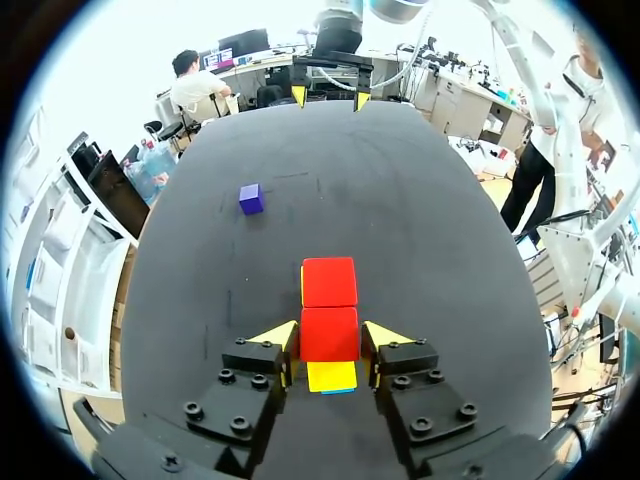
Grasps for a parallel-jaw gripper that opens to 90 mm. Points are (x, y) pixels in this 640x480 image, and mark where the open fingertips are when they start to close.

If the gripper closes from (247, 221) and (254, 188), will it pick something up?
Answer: Yes

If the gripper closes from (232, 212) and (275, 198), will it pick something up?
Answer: Yes

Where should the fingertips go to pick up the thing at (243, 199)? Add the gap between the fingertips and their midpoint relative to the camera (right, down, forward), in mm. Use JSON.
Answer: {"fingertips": [[238, 205], [270, 201]], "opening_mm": 52, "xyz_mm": [-115, -64, 304]}

